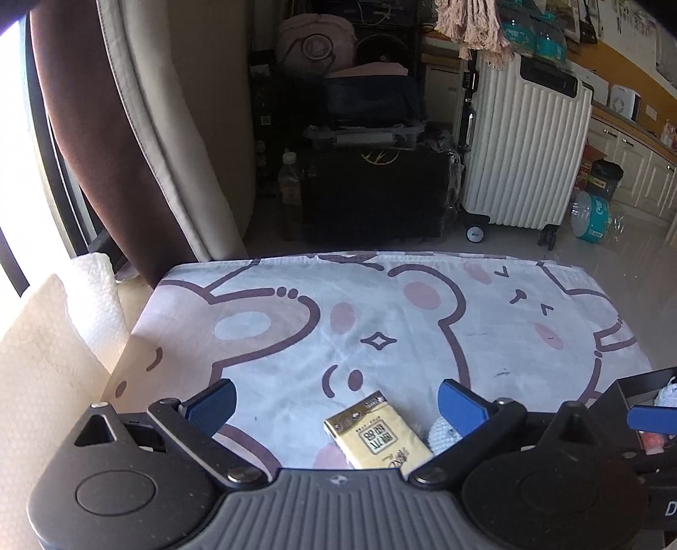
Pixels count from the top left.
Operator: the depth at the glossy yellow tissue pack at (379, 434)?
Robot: ~22.8 centimetres
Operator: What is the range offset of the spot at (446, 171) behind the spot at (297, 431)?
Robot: ~39.3 centimetres
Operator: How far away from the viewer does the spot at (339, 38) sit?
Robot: ~52.8 centimetres
